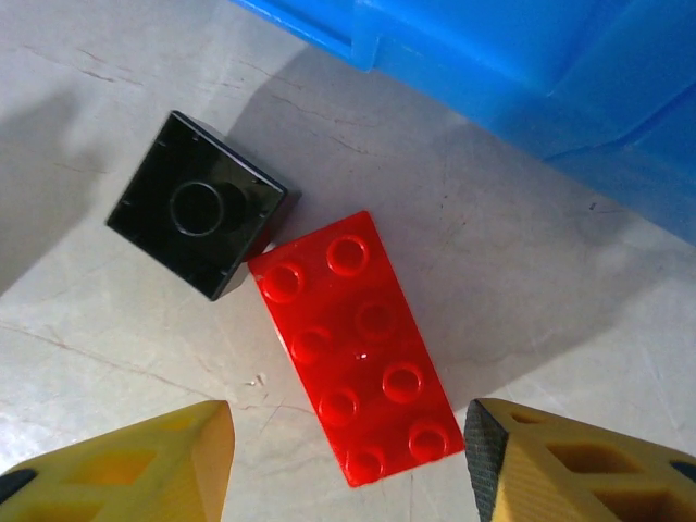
Query: Copying the photo's arrangement of the black cube lego located at column 201, row 218 and the red eight-stud lego located at column 364, row 364 onto a shelf, which side would the black cube lego located at column 201, row 218 occupy, left or right?
Result: Left.
Query: If something were placed exactly halfway between the black cube lego located at column 201, row 218 and the red eight-stud lego located at column 364, row 364, would it appear to the right of the black cube lego located at column 201, row 218?
Result: Yes.
